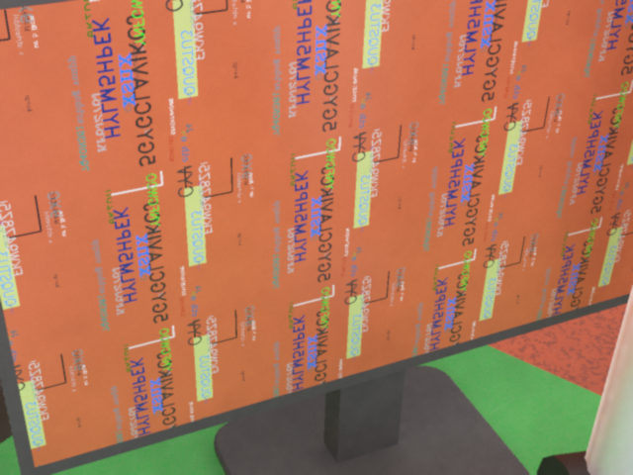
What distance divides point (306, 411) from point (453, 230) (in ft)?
0.767

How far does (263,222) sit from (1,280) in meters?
0.157

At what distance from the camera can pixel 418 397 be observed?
82.0cm

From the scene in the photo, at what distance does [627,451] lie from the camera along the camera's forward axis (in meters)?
0.504

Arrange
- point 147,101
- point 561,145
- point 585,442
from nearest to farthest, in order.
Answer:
point 147,101 → point 561,145 → point 585,442

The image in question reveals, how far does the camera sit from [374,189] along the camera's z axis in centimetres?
60.8

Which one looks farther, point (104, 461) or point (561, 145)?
point (104, 461)

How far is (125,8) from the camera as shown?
0.477 m

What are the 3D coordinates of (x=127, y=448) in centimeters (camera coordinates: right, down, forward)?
(-12.7, 14.1, 63.7)

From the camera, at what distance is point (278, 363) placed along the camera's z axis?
65.4 cm

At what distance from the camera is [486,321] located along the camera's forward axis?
2.373 ft

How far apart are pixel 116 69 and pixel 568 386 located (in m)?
0.533

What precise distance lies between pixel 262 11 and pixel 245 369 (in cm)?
25.0

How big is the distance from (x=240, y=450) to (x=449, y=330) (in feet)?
0.646

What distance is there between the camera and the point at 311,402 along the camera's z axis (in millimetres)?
811

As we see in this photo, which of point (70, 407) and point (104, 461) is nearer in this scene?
point (70, 407)

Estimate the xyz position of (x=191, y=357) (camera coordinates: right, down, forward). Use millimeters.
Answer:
(-81, 78, 618)

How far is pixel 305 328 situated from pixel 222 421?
89mm

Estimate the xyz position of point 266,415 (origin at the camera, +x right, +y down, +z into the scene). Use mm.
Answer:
(-42, 149, 797)

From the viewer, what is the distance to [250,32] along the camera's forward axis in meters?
0.513

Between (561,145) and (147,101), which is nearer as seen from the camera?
(147,101)

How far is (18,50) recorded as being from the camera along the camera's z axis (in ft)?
1.529

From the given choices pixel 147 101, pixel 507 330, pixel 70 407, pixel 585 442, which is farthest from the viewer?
pixel 585 442
